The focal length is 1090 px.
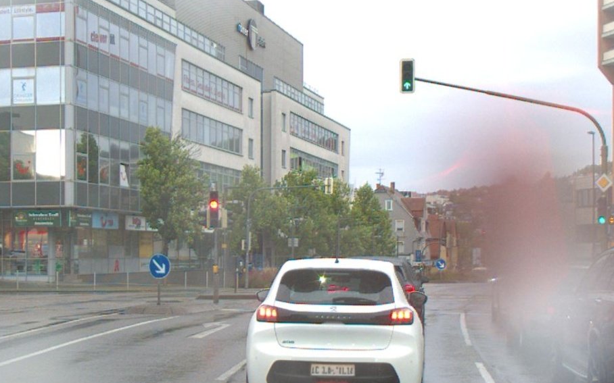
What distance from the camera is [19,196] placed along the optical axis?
6347cm

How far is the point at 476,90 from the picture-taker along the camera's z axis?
111 ft

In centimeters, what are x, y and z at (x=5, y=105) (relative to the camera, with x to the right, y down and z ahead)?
(-1801, -490, 6454)

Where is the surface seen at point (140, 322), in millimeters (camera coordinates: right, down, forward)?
(-3387, 2548, 22035)

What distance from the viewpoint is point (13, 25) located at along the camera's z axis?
64.2m

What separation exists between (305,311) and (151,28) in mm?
68273

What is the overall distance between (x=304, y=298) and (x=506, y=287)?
14857 mm

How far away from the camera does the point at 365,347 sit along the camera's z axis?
9.86m

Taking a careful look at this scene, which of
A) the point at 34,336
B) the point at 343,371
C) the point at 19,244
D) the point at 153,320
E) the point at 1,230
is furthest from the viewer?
the point at 1,230

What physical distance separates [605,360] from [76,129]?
55754 millimetres

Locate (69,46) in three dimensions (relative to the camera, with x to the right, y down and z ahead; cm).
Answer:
(-1375, -805, 6322)

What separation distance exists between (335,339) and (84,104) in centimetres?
5656

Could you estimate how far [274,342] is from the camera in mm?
9965

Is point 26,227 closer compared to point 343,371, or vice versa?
point 343,371

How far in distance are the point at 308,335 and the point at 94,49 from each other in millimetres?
58579

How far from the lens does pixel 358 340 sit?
989 cm

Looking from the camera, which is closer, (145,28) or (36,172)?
(36,172)

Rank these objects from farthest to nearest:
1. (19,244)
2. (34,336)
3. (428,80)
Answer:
1. (19,244)
2. (428,80)
3. (34,336)

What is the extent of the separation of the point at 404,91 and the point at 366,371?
2449 cm

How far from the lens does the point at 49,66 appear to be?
6352 cm

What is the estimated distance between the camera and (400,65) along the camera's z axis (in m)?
33.4

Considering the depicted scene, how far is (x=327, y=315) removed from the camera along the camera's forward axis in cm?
998

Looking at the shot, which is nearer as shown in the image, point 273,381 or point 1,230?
point 273,381
